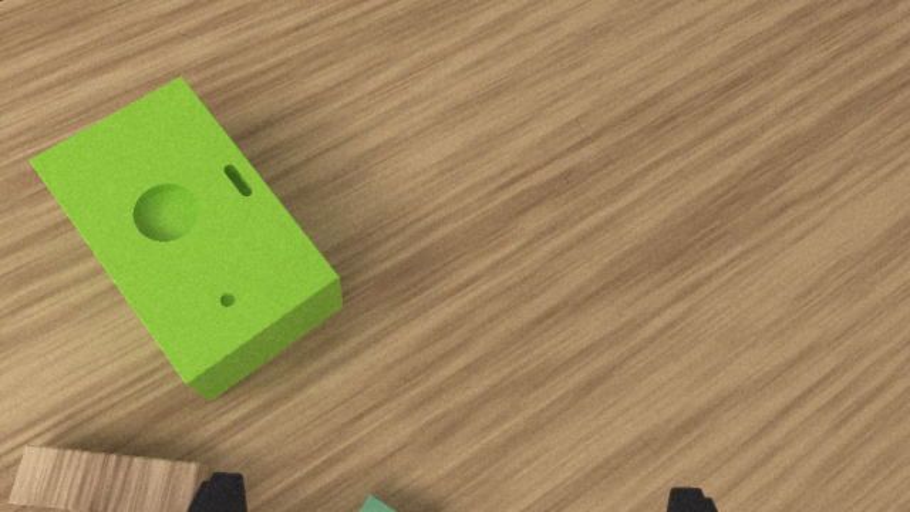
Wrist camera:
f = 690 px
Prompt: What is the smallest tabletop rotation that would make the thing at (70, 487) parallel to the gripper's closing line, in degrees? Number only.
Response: 4

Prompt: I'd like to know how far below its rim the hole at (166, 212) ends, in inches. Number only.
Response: 0.3

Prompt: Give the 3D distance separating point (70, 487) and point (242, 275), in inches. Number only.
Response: 4.3

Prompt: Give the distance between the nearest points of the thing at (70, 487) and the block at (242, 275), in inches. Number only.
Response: 1.1

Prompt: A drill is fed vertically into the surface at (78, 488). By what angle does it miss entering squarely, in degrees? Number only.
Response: 0

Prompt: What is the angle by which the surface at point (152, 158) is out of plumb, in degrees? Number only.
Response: 90

